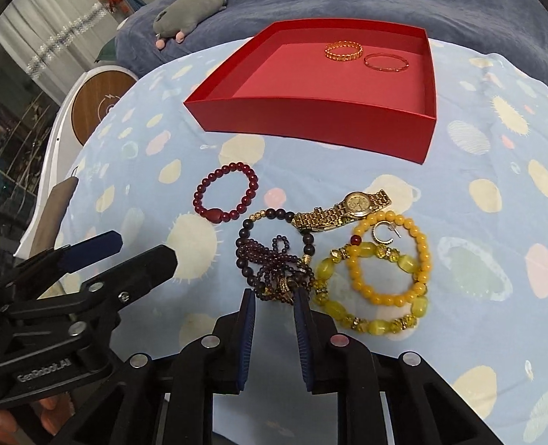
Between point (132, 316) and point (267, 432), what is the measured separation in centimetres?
15.9

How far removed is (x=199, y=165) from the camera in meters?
0.238

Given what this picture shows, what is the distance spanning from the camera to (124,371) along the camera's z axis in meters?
0.054

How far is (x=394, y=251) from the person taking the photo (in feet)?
0.462

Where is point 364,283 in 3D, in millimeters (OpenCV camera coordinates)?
(56, 37, 136)

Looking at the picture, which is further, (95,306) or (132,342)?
(132,342)

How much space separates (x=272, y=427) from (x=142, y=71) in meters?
1.427

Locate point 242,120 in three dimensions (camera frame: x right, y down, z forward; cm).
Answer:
(-3.1, -10.2, 22.1)

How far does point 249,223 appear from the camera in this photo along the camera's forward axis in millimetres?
184

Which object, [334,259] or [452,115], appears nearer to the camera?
[334,259]

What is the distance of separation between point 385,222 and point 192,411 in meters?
0.155

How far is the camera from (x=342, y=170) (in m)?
0.183

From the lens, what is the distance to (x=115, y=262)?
0.222 metres

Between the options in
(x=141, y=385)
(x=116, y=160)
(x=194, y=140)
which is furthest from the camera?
(x=116, y=160)

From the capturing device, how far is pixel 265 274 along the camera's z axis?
0.162 meters

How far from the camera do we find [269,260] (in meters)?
0.166

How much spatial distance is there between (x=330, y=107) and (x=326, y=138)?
0.037 metres

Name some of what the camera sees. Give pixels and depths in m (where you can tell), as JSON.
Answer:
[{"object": "grey plush toy", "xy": [189, 10]}, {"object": "gold chain bangle", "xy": [343, 51]}, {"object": "dark red bead bracelet", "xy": [225, 193]}, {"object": "thin red bangle", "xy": [385, 62]}, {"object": "red tray", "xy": [312, 114], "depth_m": 0.176}, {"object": "gold watch", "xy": [346, 208], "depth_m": 0.164}]
